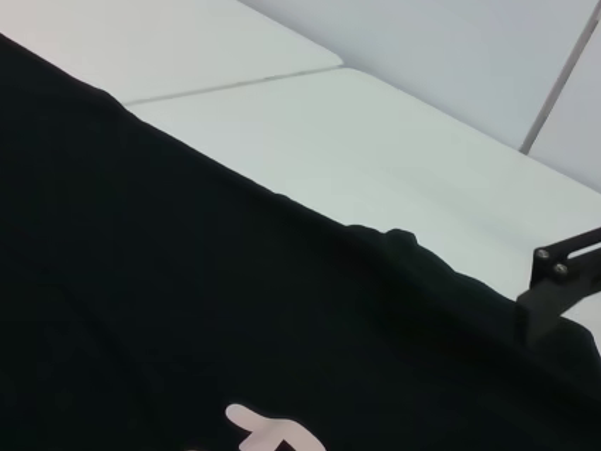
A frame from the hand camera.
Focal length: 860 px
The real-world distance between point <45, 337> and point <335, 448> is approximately 12.5 centimetres.
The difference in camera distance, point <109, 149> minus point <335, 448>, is 15.6 centimetres.
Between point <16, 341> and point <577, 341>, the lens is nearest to point <16, 341>.
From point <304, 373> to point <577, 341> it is 19.8 centimetres.
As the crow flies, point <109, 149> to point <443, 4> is 47.4 centimetres.
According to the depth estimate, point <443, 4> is 86.6 centimetres from the camera.
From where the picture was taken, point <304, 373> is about 38.9 centimetres away.
